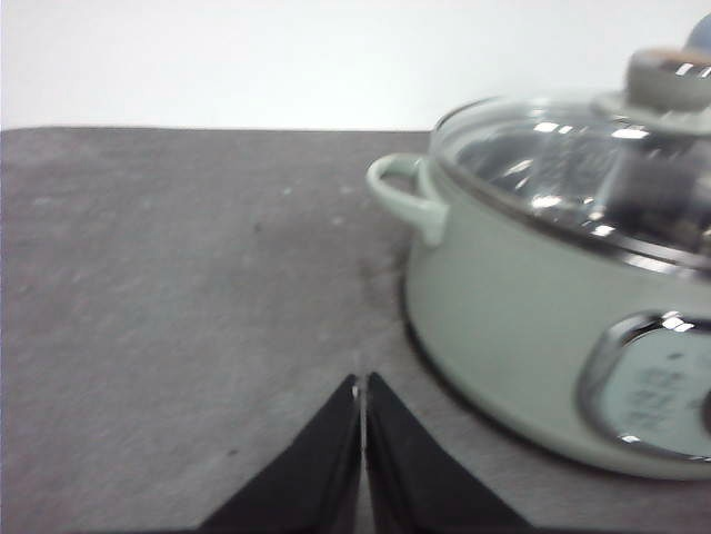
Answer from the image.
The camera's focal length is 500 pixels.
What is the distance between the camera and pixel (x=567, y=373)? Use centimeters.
23.1 centimeters
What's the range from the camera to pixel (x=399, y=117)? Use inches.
29.4 inches
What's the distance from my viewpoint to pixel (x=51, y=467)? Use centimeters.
26.2 centimeters
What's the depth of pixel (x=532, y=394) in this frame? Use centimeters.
24.8 centimeters
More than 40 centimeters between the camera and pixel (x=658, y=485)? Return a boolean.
False
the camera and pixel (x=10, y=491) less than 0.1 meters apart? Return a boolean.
False
